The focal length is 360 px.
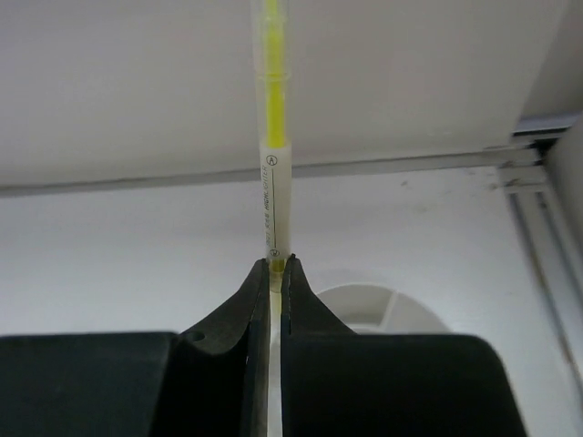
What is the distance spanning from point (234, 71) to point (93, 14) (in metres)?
0.143

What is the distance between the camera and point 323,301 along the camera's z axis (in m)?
0.294

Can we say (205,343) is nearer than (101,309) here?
Yes

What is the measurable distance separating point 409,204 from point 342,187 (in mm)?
86

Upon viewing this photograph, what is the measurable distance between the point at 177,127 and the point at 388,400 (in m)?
0.482

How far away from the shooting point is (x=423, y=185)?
44.5cm

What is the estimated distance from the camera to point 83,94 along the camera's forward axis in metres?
0.428

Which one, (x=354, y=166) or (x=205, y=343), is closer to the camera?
(x=205, y=343)

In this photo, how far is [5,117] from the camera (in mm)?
471

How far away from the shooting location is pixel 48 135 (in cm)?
49.2

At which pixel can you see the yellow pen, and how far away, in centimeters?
(271, 137), 10.9 centimeters

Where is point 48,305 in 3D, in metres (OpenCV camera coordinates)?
(-0.308, 0.107, 0.449)

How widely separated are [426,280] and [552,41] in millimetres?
264

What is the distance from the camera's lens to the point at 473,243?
390 mm

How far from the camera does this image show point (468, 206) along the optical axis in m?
0.417

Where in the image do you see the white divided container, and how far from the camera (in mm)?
(383, 305), 286 mm

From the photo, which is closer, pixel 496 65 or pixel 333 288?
pixel 333 288

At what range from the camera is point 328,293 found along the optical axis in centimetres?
29.2

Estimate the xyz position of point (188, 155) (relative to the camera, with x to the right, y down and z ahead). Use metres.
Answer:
(-0.148, -0.093, 0.508)
